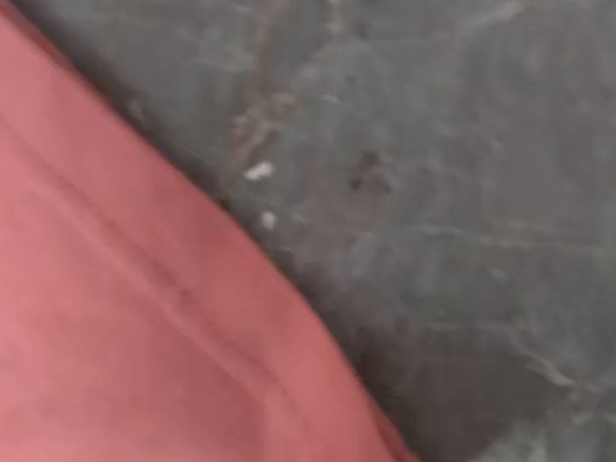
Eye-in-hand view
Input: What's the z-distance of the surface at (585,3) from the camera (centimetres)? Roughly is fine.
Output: 7 cm
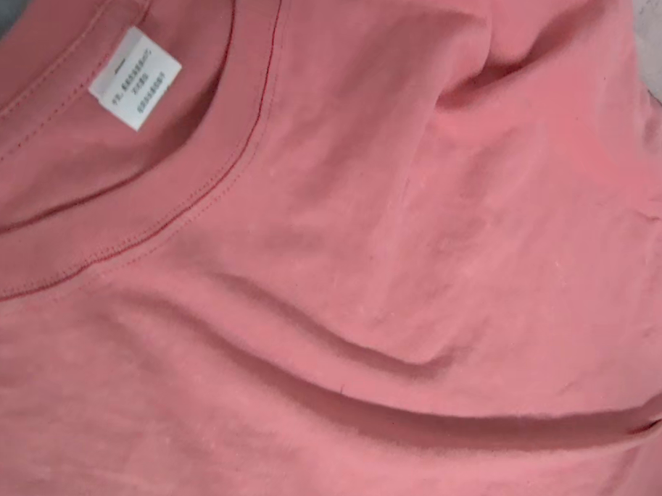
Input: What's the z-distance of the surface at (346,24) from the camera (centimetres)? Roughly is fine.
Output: 22 cm
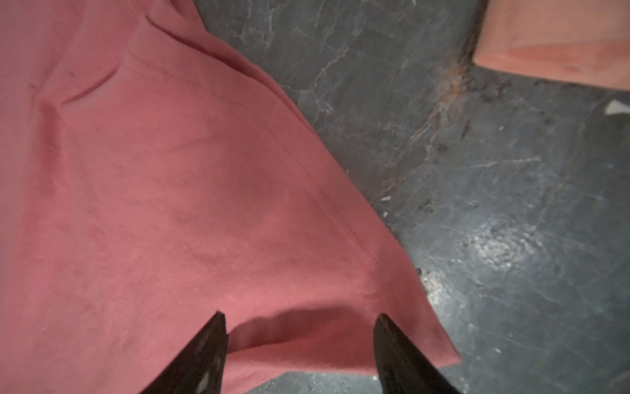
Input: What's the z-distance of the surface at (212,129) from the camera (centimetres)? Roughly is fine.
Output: 12 cm
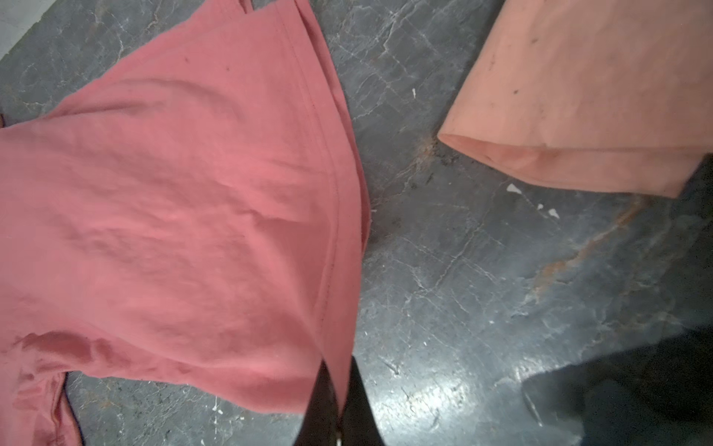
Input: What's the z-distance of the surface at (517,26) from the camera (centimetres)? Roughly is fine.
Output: 14 cm
